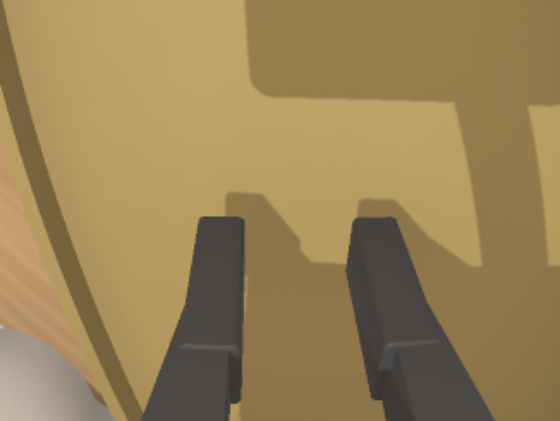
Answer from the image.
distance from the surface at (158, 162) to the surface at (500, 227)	9 cm
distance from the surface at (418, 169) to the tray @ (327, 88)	3 cm
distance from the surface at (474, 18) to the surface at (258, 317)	10 cm
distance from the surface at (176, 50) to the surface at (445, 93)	7 cm
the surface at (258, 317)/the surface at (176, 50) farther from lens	the surface at (258, 317)
